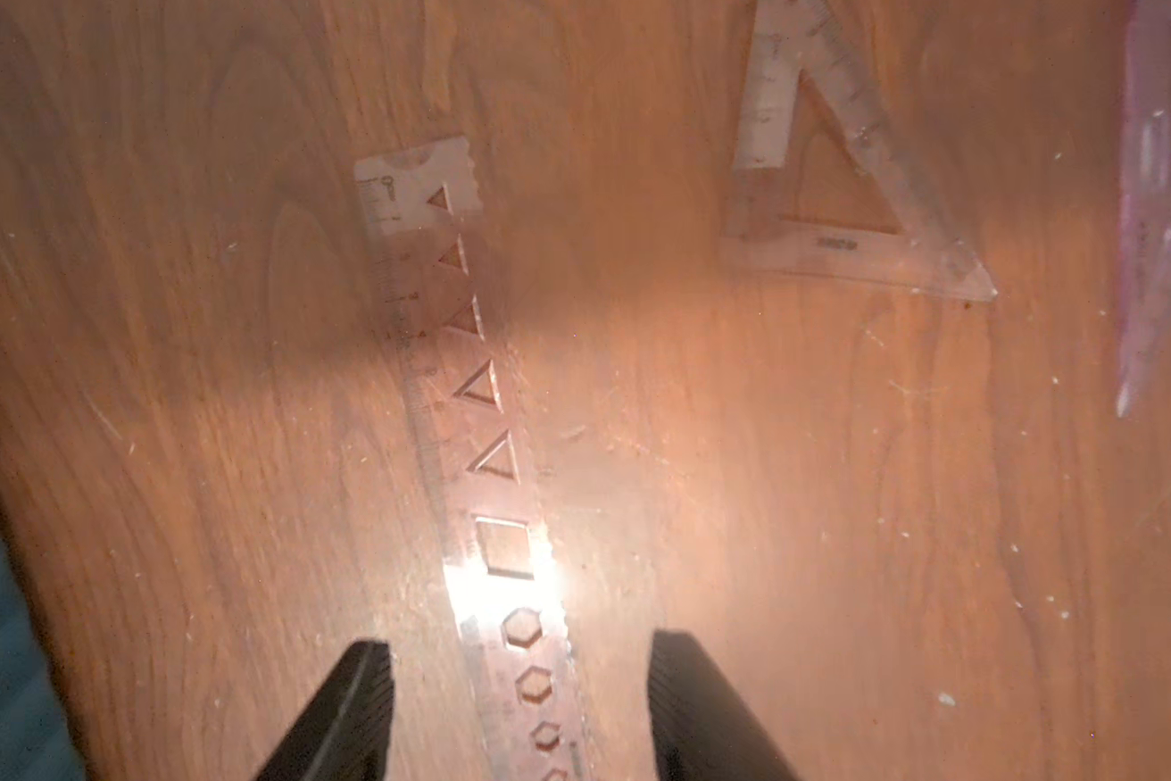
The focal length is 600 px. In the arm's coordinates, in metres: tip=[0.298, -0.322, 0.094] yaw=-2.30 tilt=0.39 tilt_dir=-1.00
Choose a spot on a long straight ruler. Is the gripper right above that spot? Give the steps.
Long straight ruler: at (479, 469)
Going straight down, the gripper lands at: (500, 465)
Offset right in the image ≈ -0.006 m
Offset up in the image ≈ -0.001 m
Image right, in the arm's axes = (cos(yaw), sin(yaw)) = (cos(-2.30), sin(-2.30)) = (-0.666, -0.746)
Image up, in the arm's axes = (-sin(yaw), cos(yaw)) = (0.746, -0.666)
Move = offset right × image right + offset up × image up = -0.006 × (-0.666, -0.746) + (-0.001) × (0.746, -0.666) = (0.003, 0.005) m
Goal = tip + move = (0.298, -0.322) + (0.003, 0.005) = (0.301, -0.317) m
Length of the move = √(0.003² + 0.005²) = 0.006 m
Lined up (within 0.02 m)? 0.006 < 0.02, so yes
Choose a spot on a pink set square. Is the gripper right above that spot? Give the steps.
Pink set square: at (1149, 137)
Going straight down, the gripper lands at: (500, 465)
Offset right in the image ≈ 0.193 m
Offset up in the image ≈ 0.088 m
Image right, in the arm's axes = (cos(yaw), sin(yaw)) = (cos(-2.30), sin(-2.30)) = (-0.666, -0.746)
Image up, in the arm's axes = (-sin(yaw), cos(yaw)) = (0.746, -0.666)
Move = offset right × image right + offset up × image up = 0.193 × (-0.666, -0.746) + 0.088 × (0.746, -0.666) = (-0.063, -0.203) m
Goal = tip + move = (0.298, -0.322) + (-0.063, -0.203) = (0.235, -0.525) m
Length of the move = √((-0.063)² + (-0.203)²) = 0.213 m
Lined up (within 0.02 m)? 0.213 ≥ 0.02, so no
